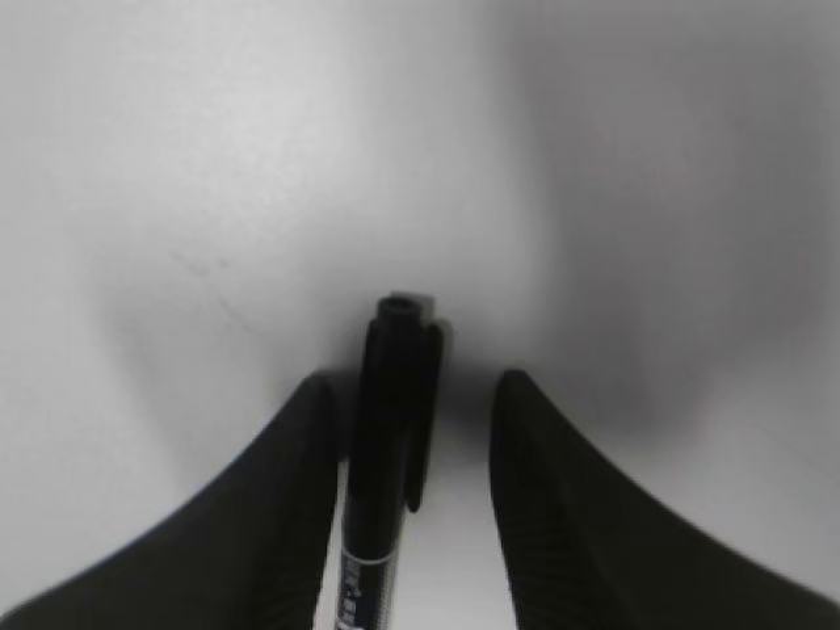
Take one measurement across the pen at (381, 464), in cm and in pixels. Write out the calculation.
True size ~ 1.4 cm
Edge pixels: (349, 460), (424, 470)
Size in the image = sqrt((424 - 349)**2 + (470 - 460)**2) = 76 px
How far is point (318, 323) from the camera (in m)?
0.111
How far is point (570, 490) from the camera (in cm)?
8.0
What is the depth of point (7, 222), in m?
0.104
